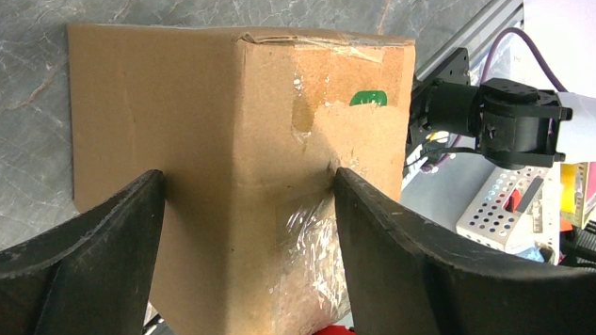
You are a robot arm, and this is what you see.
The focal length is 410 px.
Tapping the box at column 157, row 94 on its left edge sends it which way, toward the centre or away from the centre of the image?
toward the centre
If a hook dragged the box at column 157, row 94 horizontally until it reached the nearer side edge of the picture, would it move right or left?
left
